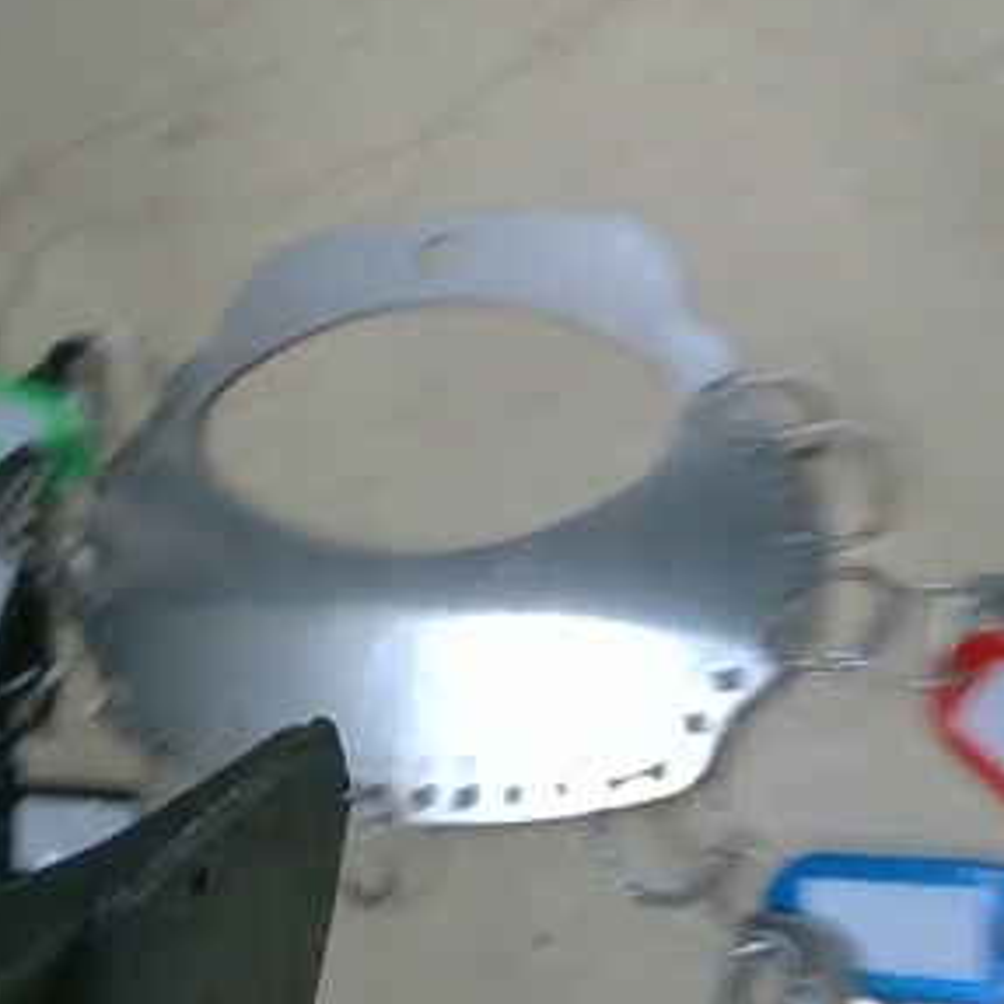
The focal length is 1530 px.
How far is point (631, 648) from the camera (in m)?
0.271
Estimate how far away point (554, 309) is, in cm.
29.5
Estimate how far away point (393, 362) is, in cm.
30.9
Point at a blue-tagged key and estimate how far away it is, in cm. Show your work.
Pixel: (935, 911)
Endpoints: (900, 1003), (909, 857)
Size in pixels = √((909 - 900)² + (1003 - 857)²) = 146 px
True size ≈ 2.3 cm
Distance = focal length · true size / size in pixels = 1530 · 2.3 / 146 = 24.1 cm
